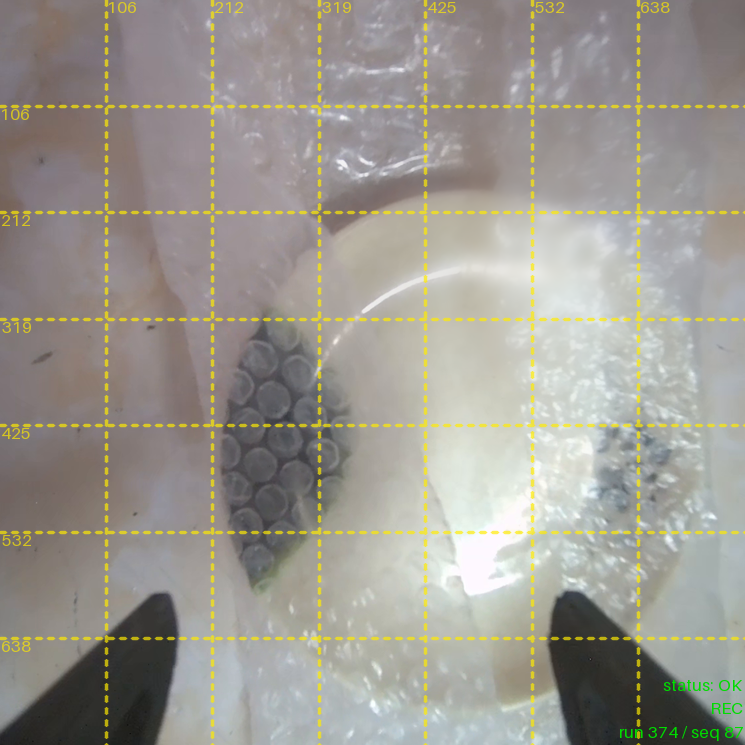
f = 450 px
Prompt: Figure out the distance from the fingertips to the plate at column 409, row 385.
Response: 0.072 metres

